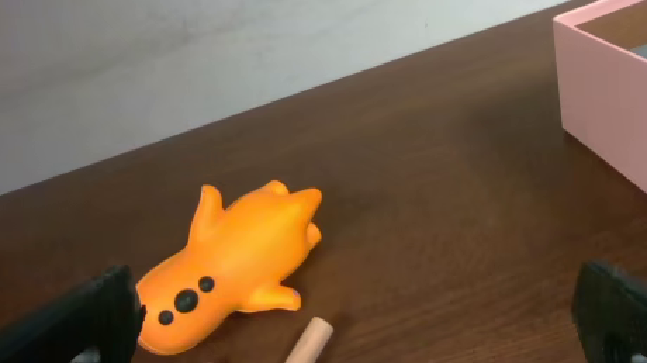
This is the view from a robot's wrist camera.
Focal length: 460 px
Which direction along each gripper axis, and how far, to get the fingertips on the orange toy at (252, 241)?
73 millimetres to the left / 135 millimetres down / 172 millimetres forward
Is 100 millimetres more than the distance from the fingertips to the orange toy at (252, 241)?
No
